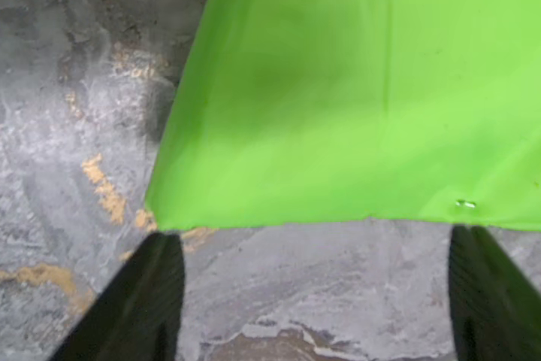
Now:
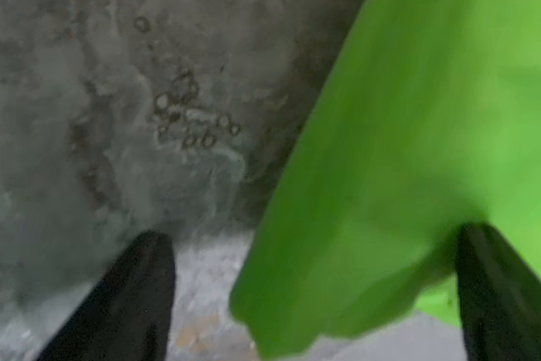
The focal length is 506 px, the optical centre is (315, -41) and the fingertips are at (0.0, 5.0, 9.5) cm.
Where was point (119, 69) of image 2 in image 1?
[89, 25]
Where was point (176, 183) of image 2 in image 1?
[129, 102]
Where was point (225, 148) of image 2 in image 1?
[161, 77]
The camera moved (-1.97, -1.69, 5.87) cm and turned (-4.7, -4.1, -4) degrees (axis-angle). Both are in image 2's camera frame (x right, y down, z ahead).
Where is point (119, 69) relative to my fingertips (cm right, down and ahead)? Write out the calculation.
Match in image 1: (89, 25)
Lens distortion: small
Corrected for the turn = (89, 25) rotated by (4.7, 4.1, 4) degrees = (130, -32)
Parallax in y = -32 - 69 = -101 px
Pixels from centre = -32 - (-41) = 9 px
Depth = (focal length · move down - pixels from centre · move ahead) / parallax = (506 · (-1.69) - 9 · 5.87) / (-101) = (-855.14 - 52.83) / (-101) = -907.97 / (-101) = 9.0 cm
Right of the camera ≈ -3.5 cm
Down from the camera ≈ 1.8 cm
From the fingertips = (right, down, depth) - fingertips = (-3.5, 1.8, 9.0) - (0.0, 5.0, 9.5) = (-3.5, -3.2, -0.5) cm
Is that point where the fingertips would close? no
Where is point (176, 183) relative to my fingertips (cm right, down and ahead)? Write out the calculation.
Match in image 1: (129, 102)
Lens distortion: small
Corrected for the turn = (129, 102) rotated by (4.7, 4.1, 4) degrees = (164, 44)
Parallax in y = 44 - 183 = -139 px
Pixels from centre = 44 - (-41) = 85 px
Depth = (focal length · move down - pixels from centre · move ahead) / parallax = (506 · (-1.69) - 85 · 5.87) / (-139) = (-855.14 - 498.95) / (-139) = -1354.09 / (-139) = 9.7 cm
Right of the camera ≈ -2.7 cm
Down from the camera ≈ 4.0 cm
From the fingertips = (right, down, depth) - fingertips = (-2.7, 4.0, 9.7) - (0.0, 5.0, 9.5) = (-2.7, -1.0, 0.2) cm
Is that point where the fingertips would close? maybe
